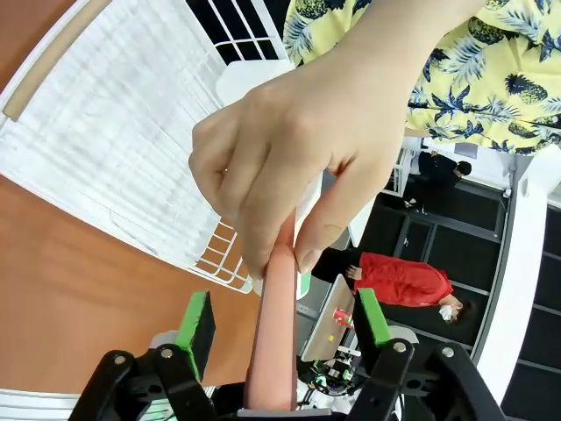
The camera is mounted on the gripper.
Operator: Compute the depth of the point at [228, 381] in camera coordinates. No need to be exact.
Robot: 83 centimeters.
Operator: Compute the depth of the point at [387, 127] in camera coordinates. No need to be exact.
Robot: 18 centimeters.
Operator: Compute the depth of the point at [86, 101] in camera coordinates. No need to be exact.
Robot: 31 centimeters.
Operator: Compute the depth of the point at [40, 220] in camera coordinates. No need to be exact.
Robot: 29 centimeters.
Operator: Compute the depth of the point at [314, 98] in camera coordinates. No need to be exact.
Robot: 16 centimeters.
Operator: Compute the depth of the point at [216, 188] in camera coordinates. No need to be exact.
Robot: 19 centimeters.
